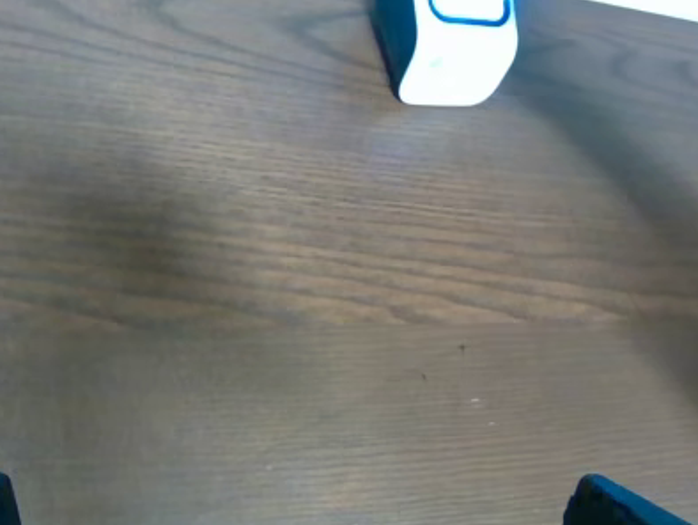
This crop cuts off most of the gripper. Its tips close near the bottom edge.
Operator: Please say if the white barcode scanner is on the left or right of the tool.
Robot: Right.
Operator: What is the distance between the camera and the white barcode scanner?
Robot: 40.3 cm.
